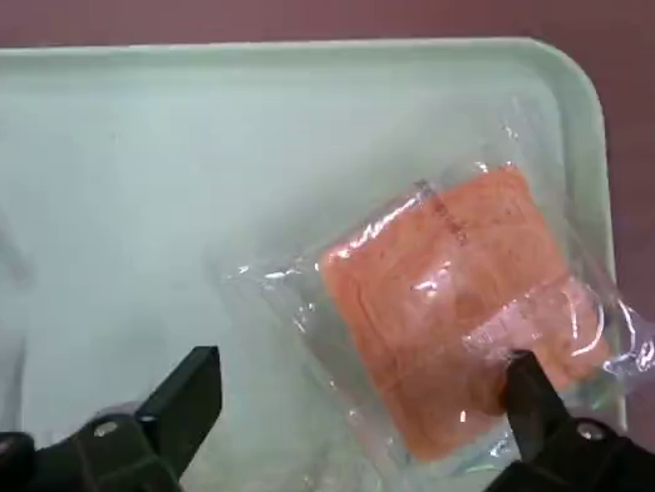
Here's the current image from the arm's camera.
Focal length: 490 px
Q: Teleop check — nudging the hand 20mm forward, would it still be short of the white plate near (137, 158)? Write 1 for yes and 0 for no.
A: 1
Q: How far is the white plate near (137, 158) displaced sideways from the gripper fingers? I need it in mm. Roughly is fine.
A: Left by 99mm.
Q: On the wrist camera, does the arm need to shift up or down to be pointed dead at the white plate near (137, 158)?
A: Up.
